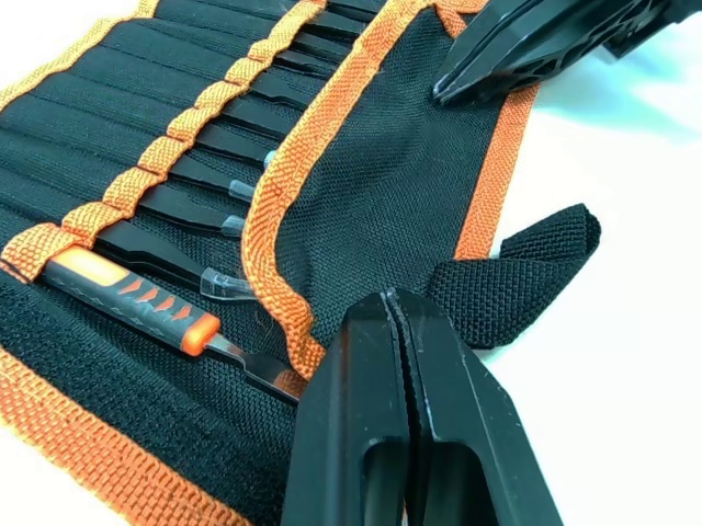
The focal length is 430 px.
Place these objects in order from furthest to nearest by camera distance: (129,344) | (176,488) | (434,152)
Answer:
1. (434,152)
2. (129,344)
3. (176,488)

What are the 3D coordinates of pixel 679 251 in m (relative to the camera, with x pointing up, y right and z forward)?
(0.003, 0.093, 0.120)

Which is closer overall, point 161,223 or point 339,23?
point 161,223

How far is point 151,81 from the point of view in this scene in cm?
14.7

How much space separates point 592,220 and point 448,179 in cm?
4.1

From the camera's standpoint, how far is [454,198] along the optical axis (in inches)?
4.96

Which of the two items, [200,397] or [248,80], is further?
[248,80]

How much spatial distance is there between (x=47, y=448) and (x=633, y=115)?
0.621 ft

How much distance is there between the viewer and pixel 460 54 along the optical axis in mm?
146

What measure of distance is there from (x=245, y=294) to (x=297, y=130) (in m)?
0.05

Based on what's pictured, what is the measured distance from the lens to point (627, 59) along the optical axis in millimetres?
169

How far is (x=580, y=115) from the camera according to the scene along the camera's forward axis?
0.15m

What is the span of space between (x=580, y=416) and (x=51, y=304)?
117mm

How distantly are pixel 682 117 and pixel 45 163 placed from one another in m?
0.21

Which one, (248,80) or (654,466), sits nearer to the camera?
(654,466)

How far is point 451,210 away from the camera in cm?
12.3

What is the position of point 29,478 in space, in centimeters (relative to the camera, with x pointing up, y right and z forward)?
(-4.0, -6.0, 8.0)

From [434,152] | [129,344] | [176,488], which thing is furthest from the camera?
[434,152]

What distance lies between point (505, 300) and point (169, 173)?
0.10m

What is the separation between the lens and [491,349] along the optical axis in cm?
10.4

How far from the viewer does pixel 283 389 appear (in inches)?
3.53

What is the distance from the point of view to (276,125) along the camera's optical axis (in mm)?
135

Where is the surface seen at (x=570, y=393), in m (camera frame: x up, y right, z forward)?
(-0.030, 0.050, 0.098)
